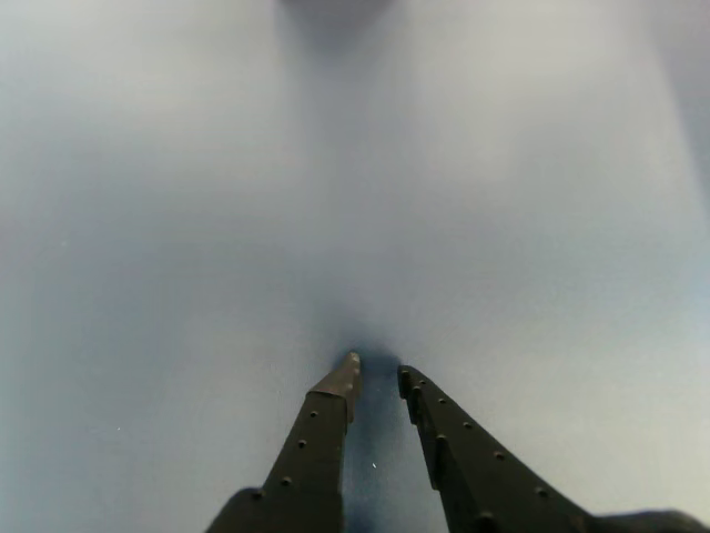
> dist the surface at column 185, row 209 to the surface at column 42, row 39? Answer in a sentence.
The straight-line distance between the surface at column 185, row 209 and the surface at column 42, row 39 is 120 mm.
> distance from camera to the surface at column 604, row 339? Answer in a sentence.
By my estimate, the surface at column 604, row 339 is 123 mm from the camera.
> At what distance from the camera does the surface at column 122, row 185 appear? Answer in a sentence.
The surface at column 122, row 185 has a depth from the camera of 129 mm.
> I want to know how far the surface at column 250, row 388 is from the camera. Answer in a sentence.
The distance between the lens and the surface at column 250, row 388 is 126 mm.
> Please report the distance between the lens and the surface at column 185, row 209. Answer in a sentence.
The surface at column 185, row 209 sits 129 mm from the camera.
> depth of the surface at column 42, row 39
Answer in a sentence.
The camera depth at the surface at column 42, row 39 is 132 mm.
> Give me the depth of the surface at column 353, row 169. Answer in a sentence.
Measured from the camera, the surface at column 353, row 169 is 128 mm away.
